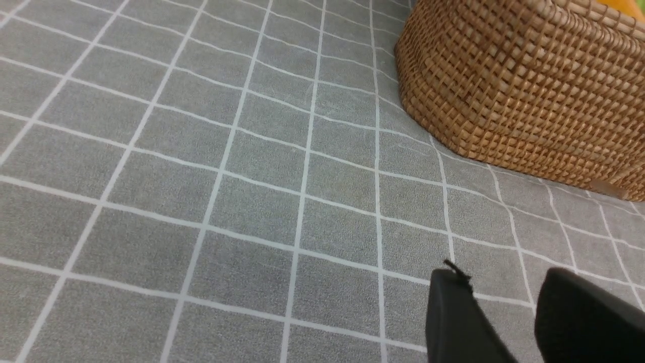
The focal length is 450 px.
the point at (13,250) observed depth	18.8 cm
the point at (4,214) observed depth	19.7 cm
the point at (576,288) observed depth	10.2 cm
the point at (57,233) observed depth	20.0 cm
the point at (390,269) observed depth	25.6 cm
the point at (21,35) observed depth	27.4 cm
